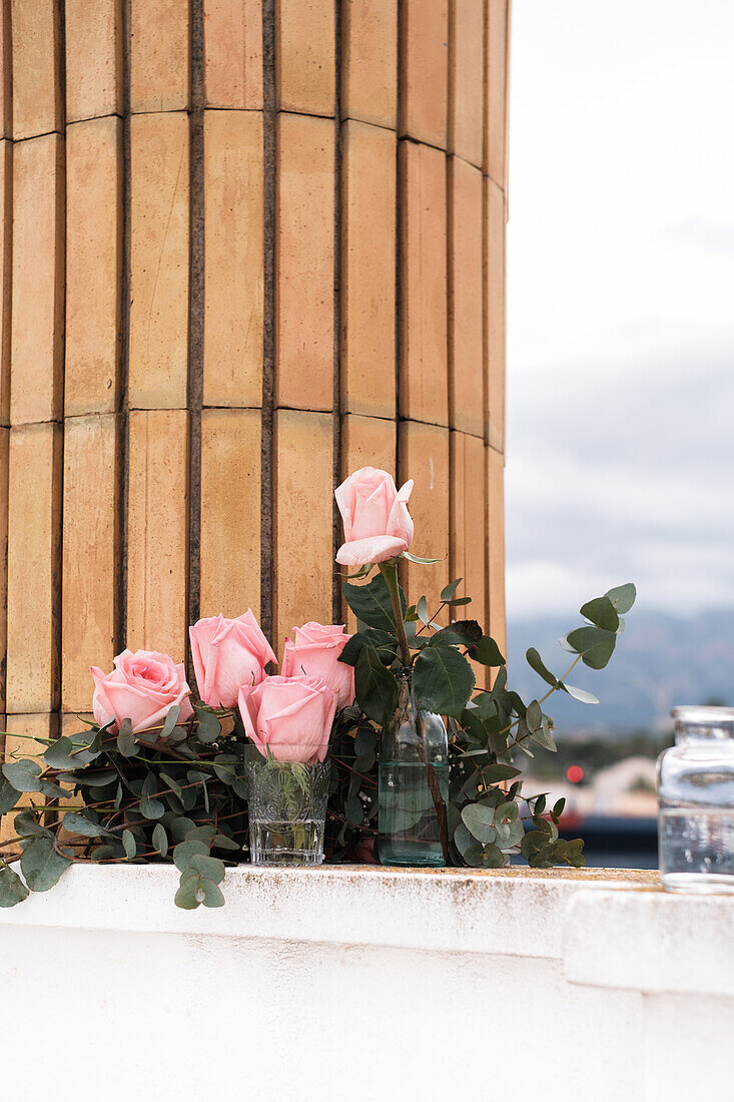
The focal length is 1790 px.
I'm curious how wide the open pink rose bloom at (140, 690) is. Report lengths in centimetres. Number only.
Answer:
7.0
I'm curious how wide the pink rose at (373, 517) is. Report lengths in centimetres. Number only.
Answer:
5.1
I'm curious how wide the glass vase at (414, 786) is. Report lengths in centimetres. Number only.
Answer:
5.0
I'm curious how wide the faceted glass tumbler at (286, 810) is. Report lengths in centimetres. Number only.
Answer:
5.6
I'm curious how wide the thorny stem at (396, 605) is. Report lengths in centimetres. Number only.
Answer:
0.5
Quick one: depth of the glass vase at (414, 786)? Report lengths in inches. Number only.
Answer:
52.9
